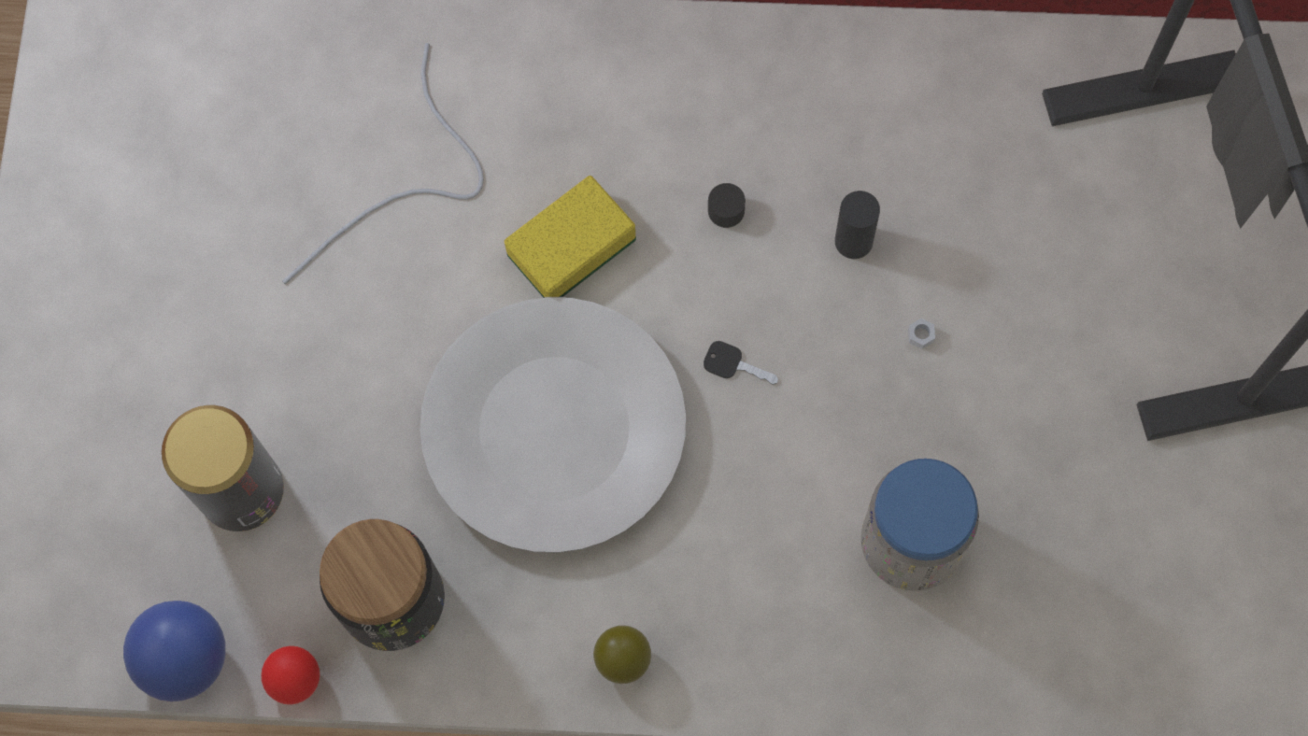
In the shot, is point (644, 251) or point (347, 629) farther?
point (644, 251)

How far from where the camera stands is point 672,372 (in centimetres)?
158.7

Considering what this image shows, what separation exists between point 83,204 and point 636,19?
473mm

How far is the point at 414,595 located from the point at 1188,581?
0.58 m

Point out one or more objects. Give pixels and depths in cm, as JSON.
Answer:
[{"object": "cap", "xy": [726, 205], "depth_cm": 162.7}, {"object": "ball", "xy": [290, 674], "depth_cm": 149.8}]

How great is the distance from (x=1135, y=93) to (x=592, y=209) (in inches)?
17.63

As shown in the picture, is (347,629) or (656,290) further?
(656,290)

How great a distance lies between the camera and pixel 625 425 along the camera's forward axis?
5.221 ft

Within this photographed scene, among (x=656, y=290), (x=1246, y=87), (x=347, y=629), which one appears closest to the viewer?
(x=1246, y=87)

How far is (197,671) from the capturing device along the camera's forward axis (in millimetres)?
1484

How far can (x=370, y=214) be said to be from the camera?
165.5cm

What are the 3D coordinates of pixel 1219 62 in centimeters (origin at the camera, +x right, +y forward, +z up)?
(45.7, 166.8, 24.7)

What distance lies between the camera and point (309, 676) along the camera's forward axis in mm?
1505

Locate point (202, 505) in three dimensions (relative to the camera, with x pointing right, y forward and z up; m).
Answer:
(-0.329, 1.503, -0.100)

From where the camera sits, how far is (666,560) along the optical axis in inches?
61.49

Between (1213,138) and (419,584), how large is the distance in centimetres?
65.2

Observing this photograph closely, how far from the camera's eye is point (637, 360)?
1.60m

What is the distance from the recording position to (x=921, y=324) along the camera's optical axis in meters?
1.61
